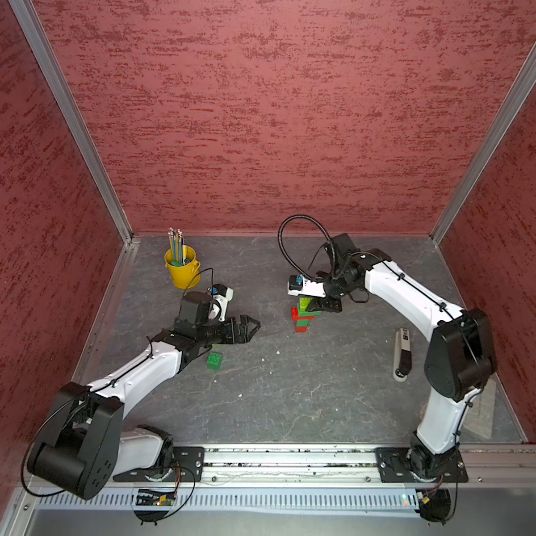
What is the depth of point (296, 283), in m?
0.771
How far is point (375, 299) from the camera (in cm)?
105.8
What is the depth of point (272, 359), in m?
0.923
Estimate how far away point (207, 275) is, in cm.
111.7
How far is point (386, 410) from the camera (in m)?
0.842
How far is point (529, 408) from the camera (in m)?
0.835
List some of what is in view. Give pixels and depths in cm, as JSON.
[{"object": "pencils in cup", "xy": [177, 246], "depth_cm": 100.8}]
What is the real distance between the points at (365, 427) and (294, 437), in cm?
18.3
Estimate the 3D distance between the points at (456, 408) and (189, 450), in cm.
58.9
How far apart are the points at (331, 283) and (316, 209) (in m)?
0.458
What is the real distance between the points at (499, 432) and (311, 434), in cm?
47.1
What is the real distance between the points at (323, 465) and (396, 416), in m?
0.225
